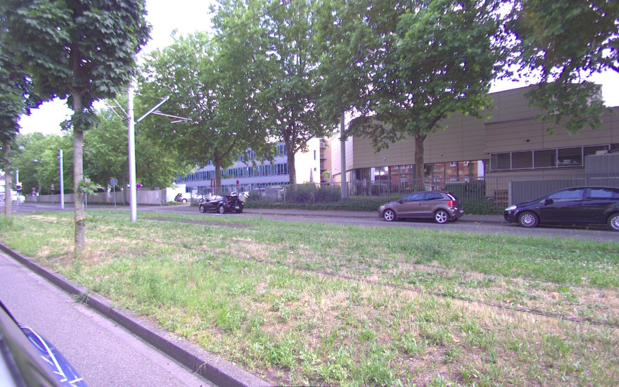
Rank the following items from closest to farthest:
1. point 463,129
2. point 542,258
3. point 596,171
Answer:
point 542,258 → point 596,171 → point 463,129

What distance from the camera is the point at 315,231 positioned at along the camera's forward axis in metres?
11.1

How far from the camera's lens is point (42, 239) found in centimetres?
1063

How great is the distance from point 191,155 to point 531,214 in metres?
28.5

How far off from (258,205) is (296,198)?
405cm

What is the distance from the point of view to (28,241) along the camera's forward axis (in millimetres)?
10356

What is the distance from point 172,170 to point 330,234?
38754 mm

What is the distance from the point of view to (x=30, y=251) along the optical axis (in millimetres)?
8268

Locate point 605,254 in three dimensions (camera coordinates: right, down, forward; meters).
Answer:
(6.00, 1.20, 6.42)

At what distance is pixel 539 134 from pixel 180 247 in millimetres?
19373

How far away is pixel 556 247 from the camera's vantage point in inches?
292

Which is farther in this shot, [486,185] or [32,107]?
[486,185]

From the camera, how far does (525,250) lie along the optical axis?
267 inches

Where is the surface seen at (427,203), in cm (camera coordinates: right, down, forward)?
(552, 49, 1443)

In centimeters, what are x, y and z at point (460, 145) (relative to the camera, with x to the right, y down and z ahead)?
(1197, -352, 2467)

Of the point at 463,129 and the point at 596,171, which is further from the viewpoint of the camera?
the point at 463,129

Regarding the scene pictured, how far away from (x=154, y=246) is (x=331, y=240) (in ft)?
15.7

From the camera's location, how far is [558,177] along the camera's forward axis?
17.4m

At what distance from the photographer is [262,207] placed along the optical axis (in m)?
27.8

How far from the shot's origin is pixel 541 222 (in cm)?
1202

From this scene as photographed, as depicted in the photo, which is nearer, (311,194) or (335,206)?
(335,206)

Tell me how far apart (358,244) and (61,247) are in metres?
8.28

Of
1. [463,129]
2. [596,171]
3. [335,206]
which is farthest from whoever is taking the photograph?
[463,129]
